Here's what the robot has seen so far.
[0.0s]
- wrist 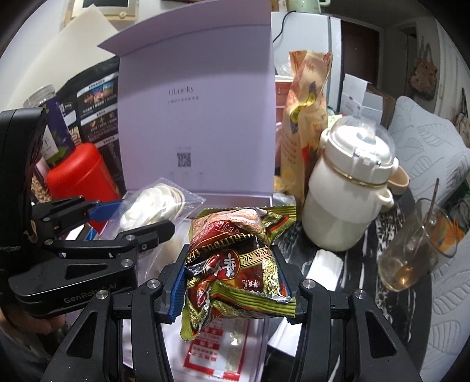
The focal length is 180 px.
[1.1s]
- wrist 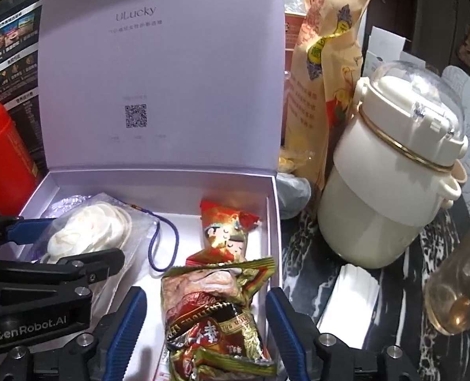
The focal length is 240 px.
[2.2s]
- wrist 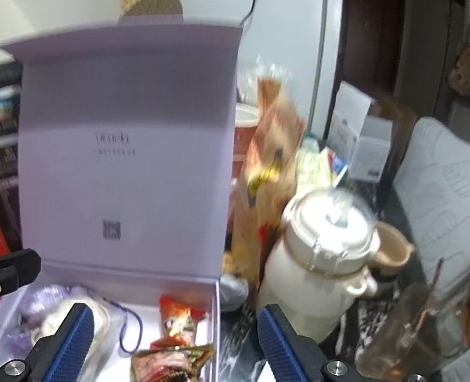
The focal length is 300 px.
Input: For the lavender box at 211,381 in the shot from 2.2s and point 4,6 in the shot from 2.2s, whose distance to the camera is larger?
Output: point 4,6 in the shot from 2.2s
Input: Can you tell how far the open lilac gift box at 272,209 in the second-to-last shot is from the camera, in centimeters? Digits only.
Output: 17.2
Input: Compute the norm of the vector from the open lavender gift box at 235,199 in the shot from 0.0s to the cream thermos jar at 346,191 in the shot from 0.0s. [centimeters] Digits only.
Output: 13.2
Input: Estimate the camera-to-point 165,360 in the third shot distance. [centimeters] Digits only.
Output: 20.1
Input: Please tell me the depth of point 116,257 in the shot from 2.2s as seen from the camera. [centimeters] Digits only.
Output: 27.2
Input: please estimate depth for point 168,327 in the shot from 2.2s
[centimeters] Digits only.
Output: 25.6
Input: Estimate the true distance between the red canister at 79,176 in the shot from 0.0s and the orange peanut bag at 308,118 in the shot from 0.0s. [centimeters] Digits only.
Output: 28.0
